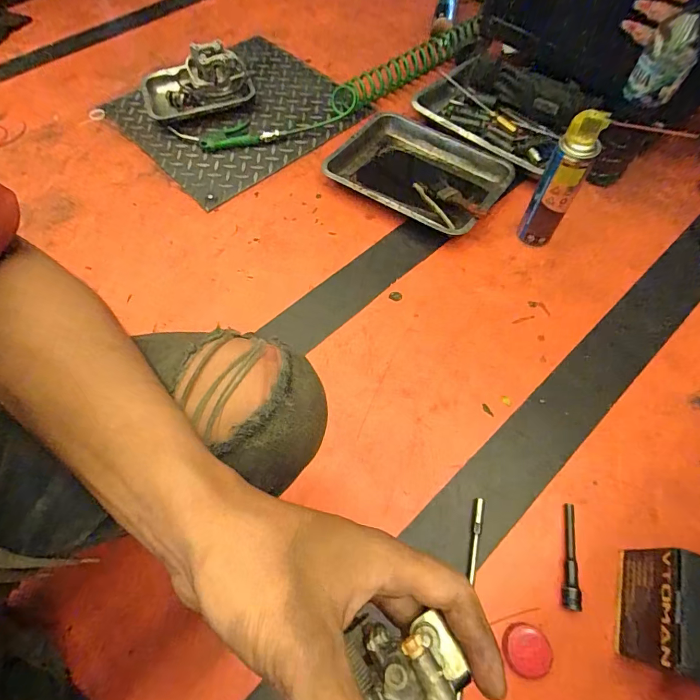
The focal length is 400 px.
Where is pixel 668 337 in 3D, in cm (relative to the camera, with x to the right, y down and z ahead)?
(56.5, -2.2, 71.5)

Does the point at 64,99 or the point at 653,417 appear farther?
the point at 64,99

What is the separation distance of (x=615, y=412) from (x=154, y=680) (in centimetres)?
74.5

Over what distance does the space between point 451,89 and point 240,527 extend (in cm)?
123.9

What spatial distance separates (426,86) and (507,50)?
254 mm

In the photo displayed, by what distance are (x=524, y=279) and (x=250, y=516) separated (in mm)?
738

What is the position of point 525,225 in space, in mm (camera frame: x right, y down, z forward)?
(346, -245, 795)

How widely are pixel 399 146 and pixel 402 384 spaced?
0.64m

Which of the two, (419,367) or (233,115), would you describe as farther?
(233,115)

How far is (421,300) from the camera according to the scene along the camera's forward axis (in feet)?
2.47

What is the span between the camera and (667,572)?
449 millimetres

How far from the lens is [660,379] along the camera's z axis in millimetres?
674

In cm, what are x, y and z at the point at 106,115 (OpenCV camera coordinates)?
(-64.4, -62.2, 106.6)

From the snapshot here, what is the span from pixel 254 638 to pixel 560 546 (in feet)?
1.79

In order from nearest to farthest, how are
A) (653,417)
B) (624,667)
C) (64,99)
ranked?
1. (624,667)
2. (653,417)
3. (64,99)

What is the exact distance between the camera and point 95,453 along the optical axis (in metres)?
0.19

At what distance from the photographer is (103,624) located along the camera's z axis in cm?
52.1

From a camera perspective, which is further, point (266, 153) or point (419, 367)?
point (266, 153)

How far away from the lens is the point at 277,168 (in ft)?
3.06

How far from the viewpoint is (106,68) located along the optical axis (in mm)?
1185

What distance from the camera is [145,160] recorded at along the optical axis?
0.97 m

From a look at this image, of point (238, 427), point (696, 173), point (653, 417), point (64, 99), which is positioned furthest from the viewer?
point (64, 99)

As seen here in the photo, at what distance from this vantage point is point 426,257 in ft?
2.64
